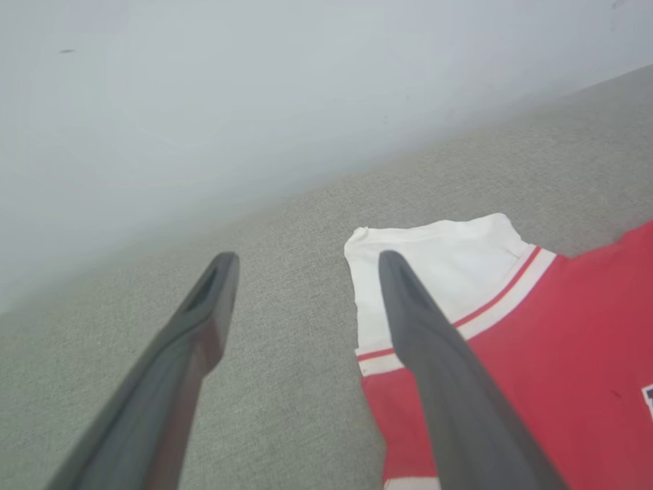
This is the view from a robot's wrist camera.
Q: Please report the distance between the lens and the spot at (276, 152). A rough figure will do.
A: Around 527 mm.
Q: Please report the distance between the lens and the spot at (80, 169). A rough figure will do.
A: Around 438 mm.
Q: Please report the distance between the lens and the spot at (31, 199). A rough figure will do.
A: Around 438 mm.
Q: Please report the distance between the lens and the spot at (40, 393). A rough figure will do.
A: Around 277 mm.
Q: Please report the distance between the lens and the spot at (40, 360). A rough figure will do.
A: Around 302 mm.
